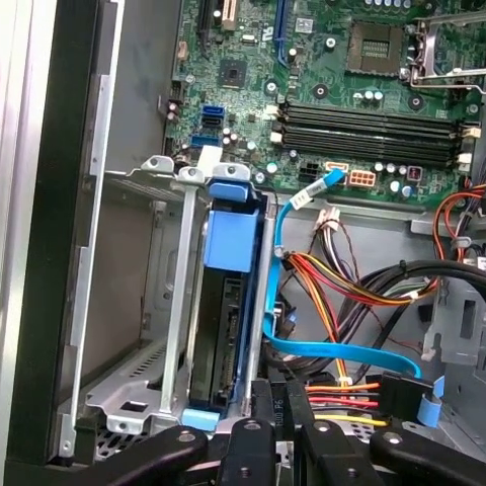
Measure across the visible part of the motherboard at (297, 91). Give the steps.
Actual span ≈ 24.0 cm
Edges: (172, 82), (481, 105)
Span in pixels = √((481 − 172)² + (105 − 82)²) = 310 px
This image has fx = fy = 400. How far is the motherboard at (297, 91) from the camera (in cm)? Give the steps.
Depth = focal length × actual span ÷ span in pixels = 400 × 24.0 ÷ 310 = 31.0 cm
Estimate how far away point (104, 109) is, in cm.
17.5
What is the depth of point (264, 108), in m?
0.317
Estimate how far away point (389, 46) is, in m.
0.308
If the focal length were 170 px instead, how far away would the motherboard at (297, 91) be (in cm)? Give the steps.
Depth = focal length × actual span ÷ span in pixels = 170 × 24.0 ÷ 310 = 13.2 cm
